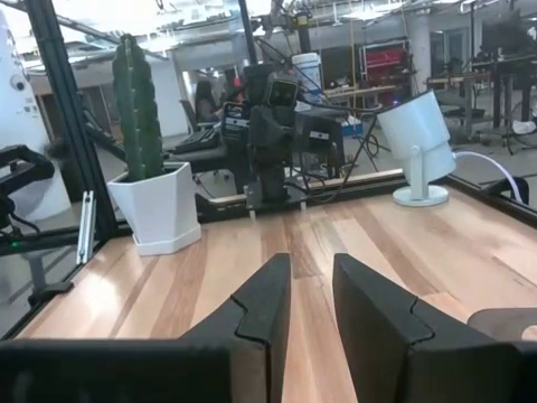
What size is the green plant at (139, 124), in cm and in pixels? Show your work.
Physical size ~ 23.1 cm
Endpoints: (125, 35), (148, 178)
Apparent size = sqrt((148 - 125)**2 + (178 - 35)**2) = 145 px
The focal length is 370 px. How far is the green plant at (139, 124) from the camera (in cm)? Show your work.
Depth = focal length * physical size / apparent size = 370 * 23.1 / 145 = 58.9 cm
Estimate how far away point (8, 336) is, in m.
0.464
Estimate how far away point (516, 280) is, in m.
0.414
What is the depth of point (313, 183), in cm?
84.6
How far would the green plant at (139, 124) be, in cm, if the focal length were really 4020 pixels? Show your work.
Depth = focal length * physical size / apparent size = 4020 * 23.1 / 145 = 640.4 cm
